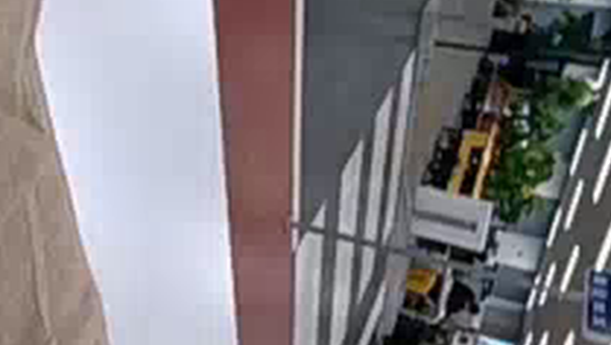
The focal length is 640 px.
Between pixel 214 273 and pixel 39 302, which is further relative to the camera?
pixel 214 273

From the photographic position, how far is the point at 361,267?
600.2 cm

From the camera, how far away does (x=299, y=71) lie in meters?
3.47

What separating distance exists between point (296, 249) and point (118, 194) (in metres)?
3.66

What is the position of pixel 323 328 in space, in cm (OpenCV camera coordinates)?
(12.5, 126.9, 516.6)

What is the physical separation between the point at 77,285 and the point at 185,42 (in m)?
0.20

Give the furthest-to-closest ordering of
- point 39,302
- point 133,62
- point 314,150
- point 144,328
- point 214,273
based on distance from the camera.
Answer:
point 314,150 > point 214,273 > point 144,328 > point 133,62 > point 39,302

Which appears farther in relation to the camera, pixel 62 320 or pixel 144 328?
pixel 144 328

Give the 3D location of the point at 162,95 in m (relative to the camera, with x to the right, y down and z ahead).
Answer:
(-0.106, -0.057, 0.458)

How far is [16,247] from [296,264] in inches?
151.63

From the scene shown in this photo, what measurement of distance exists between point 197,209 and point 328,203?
407.3 centimetres

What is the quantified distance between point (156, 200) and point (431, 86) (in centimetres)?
744.1

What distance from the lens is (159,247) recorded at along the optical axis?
0.50m

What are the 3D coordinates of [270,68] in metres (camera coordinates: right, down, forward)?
(-0.178, -0.493, 3.047)

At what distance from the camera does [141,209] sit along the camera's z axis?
465 millimetres

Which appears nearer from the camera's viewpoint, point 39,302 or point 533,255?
point 39,302

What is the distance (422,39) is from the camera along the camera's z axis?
656.4cm

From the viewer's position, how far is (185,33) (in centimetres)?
47.1

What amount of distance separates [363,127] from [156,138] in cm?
466.8

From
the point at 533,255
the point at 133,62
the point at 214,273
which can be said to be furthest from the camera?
the point at 533,255

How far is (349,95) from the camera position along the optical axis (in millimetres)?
4516

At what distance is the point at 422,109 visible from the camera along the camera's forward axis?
7.49m

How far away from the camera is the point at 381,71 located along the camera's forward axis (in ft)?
17.30
